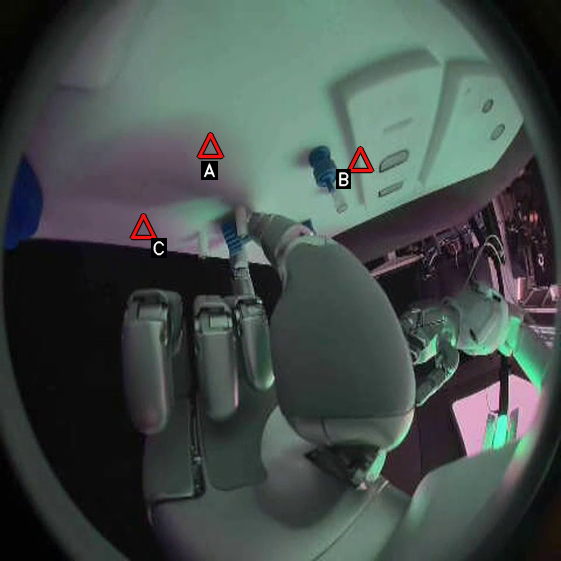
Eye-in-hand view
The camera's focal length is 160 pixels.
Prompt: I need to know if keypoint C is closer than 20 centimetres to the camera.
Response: yep

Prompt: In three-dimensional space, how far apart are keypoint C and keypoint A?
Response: roughly 7.9 centimetres

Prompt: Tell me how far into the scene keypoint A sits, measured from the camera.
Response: roughly 6.4 centimetres

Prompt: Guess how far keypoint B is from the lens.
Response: roughly 8.2 centimetres

